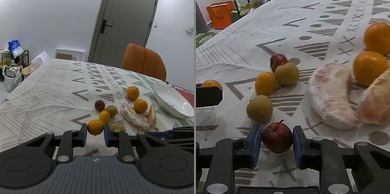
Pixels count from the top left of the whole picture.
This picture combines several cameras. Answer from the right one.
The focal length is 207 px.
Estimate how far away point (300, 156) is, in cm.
9.3
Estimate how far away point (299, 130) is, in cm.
12.0
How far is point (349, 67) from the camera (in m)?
0.23
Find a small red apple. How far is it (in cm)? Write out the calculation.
Location: (277, 137)
Edge pixels: (265, 146), (290, 129)
Apparent size = sqrt((290 - 265)^2 + (146 - 129)^2) = 30 px
Real size: about 1.9 cm
Distance = focal length * real size / apparent size = 207 * 1.9 / 30 = 13.1 cm
